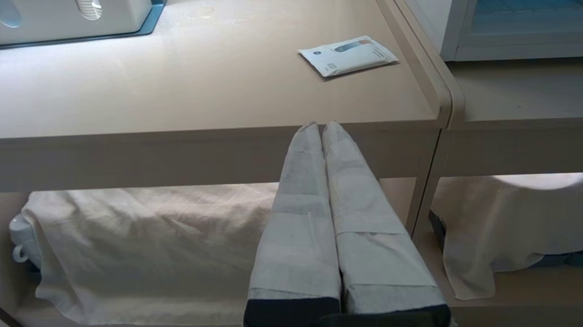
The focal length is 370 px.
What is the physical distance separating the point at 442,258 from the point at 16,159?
82.9 centimetres

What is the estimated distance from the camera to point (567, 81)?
0.487 metres

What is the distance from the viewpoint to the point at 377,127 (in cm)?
44.6

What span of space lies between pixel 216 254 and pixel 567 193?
69.4cm

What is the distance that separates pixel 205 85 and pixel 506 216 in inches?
24.27

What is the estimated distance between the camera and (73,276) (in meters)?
0.815

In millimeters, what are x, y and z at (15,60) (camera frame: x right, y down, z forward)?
(-470, -176, 622)

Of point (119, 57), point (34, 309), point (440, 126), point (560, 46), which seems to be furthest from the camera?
point (34, 309)

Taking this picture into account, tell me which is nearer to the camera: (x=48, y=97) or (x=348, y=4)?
(x=48, y=97)

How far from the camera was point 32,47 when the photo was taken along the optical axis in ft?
2.161

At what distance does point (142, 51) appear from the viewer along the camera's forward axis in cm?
61.9

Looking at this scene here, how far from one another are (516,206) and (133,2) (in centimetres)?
80.8

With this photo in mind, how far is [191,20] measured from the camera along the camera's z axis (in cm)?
71.5

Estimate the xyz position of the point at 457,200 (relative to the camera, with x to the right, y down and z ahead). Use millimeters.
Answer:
(356, 80, 799)

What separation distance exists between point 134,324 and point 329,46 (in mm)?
699

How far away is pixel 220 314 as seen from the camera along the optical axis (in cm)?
79.5

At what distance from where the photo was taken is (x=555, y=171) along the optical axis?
501 mm

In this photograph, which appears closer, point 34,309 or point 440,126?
point 440,126

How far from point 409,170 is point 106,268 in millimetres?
680

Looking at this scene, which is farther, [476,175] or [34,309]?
[34,309]

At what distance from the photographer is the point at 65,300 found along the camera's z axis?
81.6cm

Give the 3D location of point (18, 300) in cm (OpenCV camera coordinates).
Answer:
(-60.5, 30.4, 82.0)

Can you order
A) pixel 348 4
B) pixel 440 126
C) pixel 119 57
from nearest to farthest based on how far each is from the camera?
pixel 440 126 < pixel 119 57 < pixel 348 4
